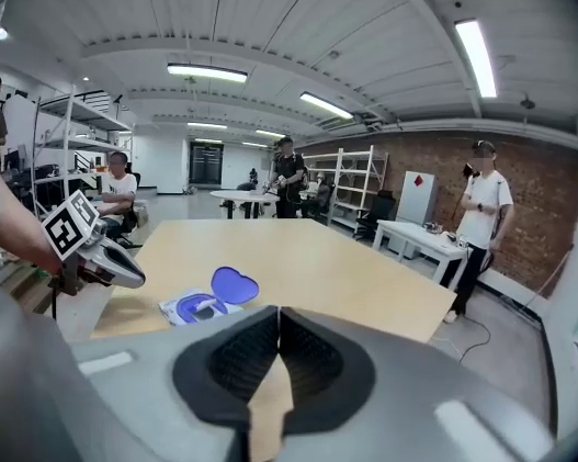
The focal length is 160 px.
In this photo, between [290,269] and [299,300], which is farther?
[290,269]

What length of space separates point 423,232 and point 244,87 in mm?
4076

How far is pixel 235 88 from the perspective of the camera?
110.77 inches

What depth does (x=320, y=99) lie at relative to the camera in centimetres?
247.6

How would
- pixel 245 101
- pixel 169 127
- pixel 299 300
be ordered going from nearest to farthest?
pixel 299 300, pixel 245 101, pixel 169 127

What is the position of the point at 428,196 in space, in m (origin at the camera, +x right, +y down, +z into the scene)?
(2.353, -0.553, 2.314)

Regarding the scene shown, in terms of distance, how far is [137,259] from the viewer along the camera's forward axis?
432 mm

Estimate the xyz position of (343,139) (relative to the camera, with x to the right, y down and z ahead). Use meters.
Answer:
(1.754, -2.852, 4.698)

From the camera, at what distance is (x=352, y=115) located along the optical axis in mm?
2887

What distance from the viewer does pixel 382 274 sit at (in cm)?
57.8

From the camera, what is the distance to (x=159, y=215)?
129.57 inches

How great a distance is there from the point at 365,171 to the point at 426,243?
9.125ft

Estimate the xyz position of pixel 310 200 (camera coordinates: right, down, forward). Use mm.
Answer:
(545, -756, 4023)

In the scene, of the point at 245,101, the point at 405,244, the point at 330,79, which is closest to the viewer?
the point at 405,244

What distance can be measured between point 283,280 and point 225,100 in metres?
4.472

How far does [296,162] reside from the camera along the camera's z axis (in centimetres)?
218.5

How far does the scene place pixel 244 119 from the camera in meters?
4.606

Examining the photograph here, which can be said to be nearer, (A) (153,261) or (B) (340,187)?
(A) (153,261)

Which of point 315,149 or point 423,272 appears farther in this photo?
point 315,149

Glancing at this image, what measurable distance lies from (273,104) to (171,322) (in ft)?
15.691

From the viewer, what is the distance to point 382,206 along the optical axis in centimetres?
318.4

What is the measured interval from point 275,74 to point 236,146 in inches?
117.33

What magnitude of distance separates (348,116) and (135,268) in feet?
12.940
